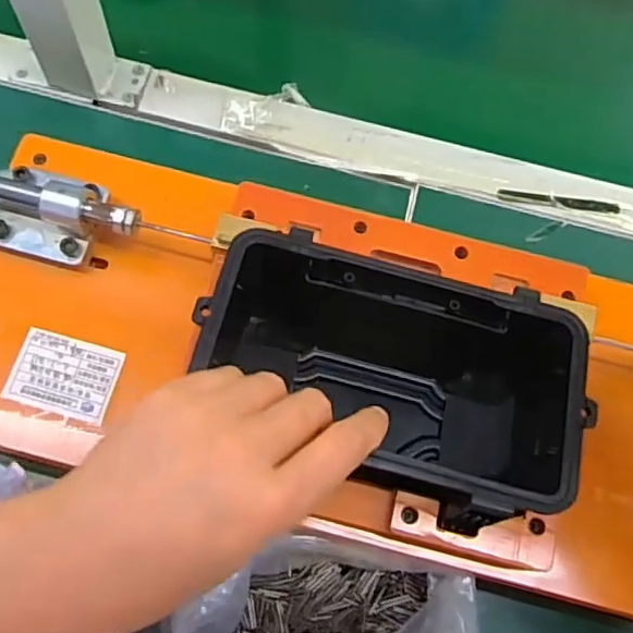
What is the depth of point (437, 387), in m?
0.281
